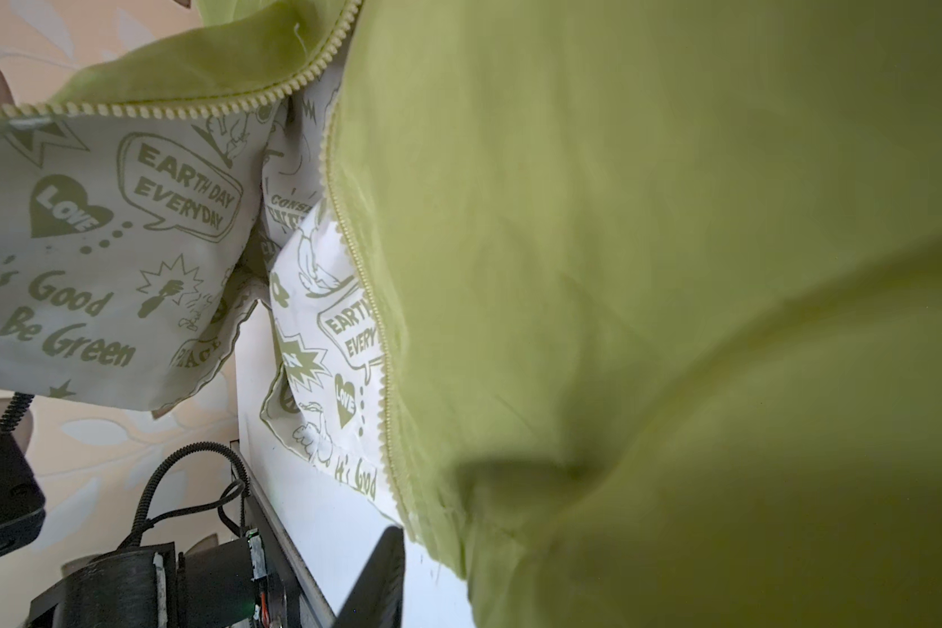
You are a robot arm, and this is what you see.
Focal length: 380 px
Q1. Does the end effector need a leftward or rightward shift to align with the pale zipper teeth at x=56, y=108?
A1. Left.

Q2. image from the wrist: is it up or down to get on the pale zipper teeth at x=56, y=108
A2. Up.

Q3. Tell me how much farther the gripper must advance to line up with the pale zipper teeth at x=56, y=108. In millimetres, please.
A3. 84 mm.

